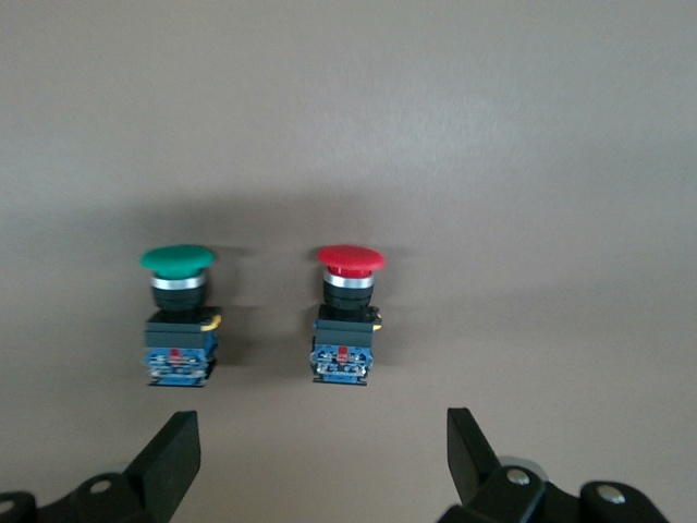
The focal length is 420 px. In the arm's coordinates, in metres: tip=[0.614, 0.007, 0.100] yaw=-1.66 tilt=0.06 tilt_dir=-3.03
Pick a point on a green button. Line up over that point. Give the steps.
Green button: at (178, 262)
Spot straight below the gripper: (329, 341)
Error right in the image ~ -0.083 m
Error up in the image ~ 0.048 m
Image right, in the arm's axes = (cos(yaw), sin(yaw)) = (cos(-1.66), sin(-1.66)) = (-0.089, -0.996)
Image up, in the arm's axes = (-sin(yaw), cos(yaw)) = (0.996, -0.089)
Move = error right * image right + error up * image up = -0.083 * (-0.089, -0.996) + 0.048 * (0.996, -0.089) = (0.055, 0.078) m
New position = tip + move = (0.614, 0.007) + (0.055, 0.078) = (0.669, 0.085) m
Length of the move = sqrt(0.055**2 + 0.078**2) = 0.095 m
Already lined up (within 0.02 m)? 0.095 >= 0.02, so no
